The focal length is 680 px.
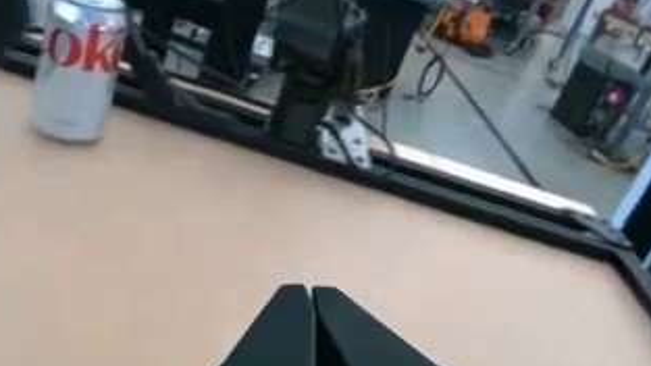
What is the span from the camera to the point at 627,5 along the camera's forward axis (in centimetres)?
464.4

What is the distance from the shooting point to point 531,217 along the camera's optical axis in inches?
30.34

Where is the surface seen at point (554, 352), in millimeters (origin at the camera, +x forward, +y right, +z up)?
(557, 180, -136)

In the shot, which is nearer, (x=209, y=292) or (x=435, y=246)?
(x=209, y=292)

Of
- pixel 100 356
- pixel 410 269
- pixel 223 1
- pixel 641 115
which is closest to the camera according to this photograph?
pixel 100 356

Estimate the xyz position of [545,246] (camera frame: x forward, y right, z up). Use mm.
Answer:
(748, 232, -68)

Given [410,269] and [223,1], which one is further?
[223,1]

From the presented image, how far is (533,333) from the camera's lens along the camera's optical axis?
0.573 m

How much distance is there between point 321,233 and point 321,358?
51.4 centimetres

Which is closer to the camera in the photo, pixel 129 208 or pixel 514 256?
pixel 129 208

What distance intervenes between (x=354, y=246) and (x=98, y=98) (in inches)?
10.11

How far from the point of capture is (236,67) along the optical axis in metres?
1.126

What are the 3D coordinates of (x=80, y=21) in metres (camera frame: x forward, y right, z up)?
(0.525, -0.198, 0.130)

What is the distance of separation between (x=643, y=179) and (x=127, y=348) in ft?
7.334

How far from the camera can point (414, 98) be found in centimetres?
381.7

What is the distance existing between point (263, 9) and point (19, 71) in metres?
0.492

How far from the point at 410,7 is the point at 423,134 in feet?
7.523

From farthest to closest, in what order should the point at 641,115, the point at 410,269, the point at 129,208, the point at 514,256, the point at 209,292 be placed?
the point at 641,115
the point at 514,256
the point at 410,269
the point at 129,208
the point at 209,292

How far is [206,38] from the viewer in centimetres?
110.6

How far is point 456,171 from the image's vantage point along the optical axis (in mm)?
825

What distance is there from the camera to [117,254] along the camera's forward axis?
1.502 feet

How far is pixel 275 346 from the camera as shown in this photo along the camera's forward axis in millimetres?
81

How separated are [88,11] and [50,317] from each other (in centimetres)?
26.5
